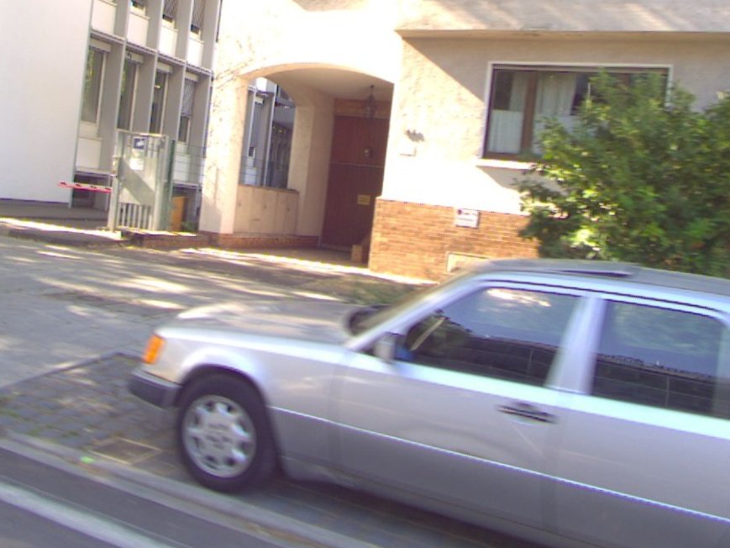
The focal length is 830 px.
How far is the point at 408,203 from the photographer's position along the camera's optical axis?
15.9 meters

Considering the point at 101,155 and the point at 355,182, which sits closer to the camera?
the point at 355,182

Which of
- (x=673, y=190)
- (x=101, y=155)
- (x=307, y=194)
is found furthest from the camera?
(x=101, y=155)

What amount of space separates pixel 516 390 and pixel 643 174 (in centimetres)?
635

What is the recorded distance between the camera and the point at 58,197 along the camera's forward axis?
79.7 ft

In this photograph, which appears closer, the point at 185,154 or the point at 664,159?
the point at 664,159

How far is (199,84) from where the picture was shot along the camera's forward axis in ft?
103

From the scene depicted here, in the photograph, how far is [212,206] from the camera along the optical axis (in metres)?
18.2

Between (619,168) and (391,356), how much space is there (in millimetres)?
7652

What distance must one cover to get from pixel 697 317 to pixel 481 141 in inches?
472

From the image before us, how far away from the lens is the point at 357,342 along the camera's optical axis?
441 centimetres

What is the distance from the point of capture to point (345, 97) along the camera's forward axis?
22.7 metres

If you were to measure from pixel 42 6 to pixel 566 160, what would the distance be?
17.4 m

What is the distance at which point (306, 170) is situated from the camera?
72.5 feet

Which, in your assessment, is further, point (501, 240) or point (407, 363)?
point (501, 240)

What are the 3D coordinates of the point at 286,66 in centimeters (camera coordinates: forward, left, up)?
(1766, 171, 432)

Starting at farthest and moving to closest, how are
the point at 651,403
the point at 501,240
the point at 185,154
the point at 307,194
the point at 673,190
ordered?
the point at 185,154, the point at 307,194, the point at 501,240, the point at 673,190, the point at 651,403

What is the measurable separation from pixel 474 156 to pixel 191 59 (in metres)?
18.4

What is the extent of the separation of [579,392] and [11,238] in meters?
13.3

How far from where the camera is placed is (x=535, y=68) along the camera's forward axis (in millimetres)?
15358

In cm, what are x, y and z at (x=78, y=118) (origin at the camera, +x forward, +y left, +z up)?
(2462, 888, 463)

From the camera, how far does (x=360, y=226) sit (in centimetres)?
2305

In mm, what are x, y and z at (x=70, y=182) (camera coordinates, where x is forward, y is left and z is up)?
(24727, 9140, 2718)
